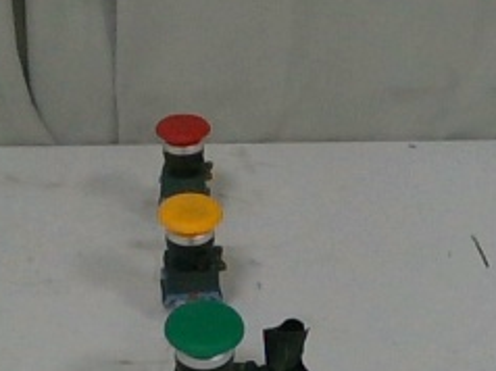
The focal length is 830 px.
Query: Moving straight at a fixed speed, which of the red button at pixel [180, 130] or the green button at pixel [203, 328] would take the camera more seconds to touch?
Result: the red button
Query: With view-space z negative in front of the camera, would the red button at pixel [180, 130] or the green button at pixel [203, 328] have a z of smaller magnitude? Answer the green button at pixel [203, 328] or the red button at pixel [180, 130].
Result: the green button
